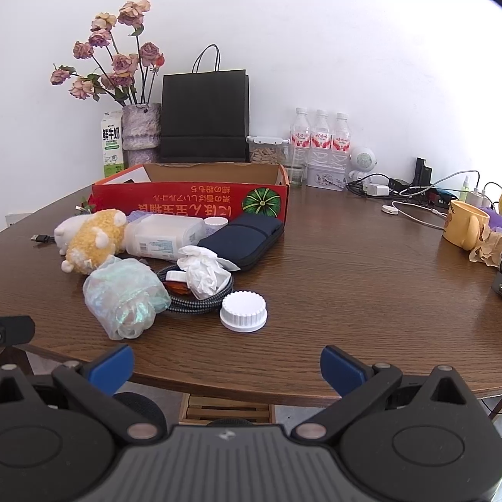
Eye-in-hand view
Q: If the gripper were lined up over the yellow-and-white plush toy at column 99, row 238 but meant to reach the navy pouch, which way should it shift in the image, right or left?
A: right
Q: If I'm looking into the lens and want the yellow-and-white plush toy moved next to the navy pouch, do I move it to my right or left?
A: left
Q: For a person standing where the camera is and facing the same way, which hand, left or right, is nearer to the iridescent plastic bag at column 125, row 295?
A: left
